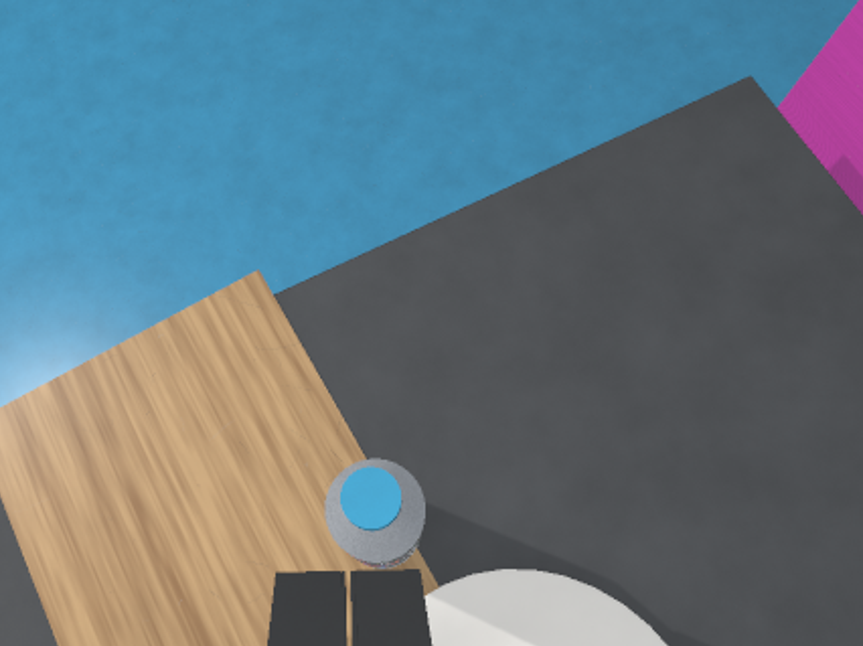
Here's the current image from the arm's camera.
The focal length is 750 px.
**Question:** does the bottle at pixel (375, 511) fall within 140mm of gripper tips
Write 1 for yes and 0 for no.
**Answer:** 0

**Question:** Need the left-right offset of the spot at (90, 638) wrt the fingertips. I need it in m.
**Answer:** Should be 0.174m left.

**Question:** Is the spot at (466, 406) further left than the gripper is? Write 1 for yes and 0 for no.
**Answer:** 0

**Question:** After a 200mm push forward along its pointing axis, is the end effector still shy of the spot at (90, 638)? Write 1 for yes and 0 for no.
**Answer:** 1

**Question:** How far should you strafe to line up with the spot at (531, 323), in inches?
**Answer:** About 5.7in right.

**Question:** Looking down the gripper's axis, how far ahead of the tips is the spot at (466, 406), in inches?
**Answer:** Still 14.5in.

